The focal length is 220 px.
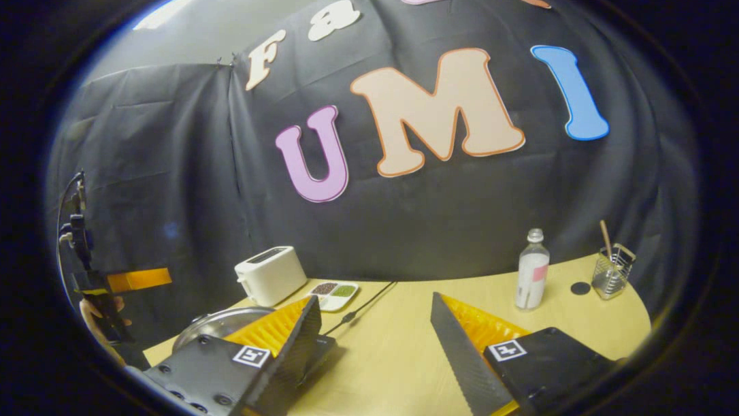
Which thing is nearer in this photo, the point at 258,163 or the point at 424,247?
the point at 424,247

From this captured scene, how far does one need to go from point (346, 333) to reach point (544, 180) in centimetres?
61.8

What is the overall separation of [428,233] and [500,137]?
0.34m

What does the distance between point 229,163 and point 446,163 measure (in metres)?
0.90

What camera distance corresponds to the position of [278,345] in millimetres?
78

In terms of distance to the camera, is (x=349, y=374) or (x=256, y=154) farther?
(x=256, y=154)

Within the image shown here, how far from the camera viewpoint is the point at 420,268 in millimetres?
603

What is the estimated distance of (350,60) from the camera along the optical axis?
0.51 meters

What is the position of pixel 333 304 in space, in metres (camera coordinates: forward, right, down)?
(0.547, -0.100, 0.303)

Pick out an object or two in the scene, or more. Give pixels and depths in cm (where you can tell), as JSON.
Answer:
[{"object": "bottle", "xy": [532, 268], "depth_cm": 30.8}, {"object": "pot", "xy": [218, 323]}]

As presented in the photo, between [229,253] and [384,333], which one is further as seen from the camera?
[229,253]

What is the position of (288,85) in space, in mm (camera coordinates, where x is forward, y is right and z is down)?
(621, -286, -490)

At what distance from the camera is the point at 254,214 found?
86.1cm

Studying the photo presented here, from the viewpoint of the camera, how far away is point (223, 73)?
2.498 feet

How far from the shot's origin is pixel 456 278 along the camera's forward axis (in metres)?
0.56

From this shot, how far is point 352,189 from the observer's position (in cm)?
63.2

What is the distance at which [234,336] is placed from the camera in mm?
77

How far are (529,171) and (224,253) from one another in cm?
113.9
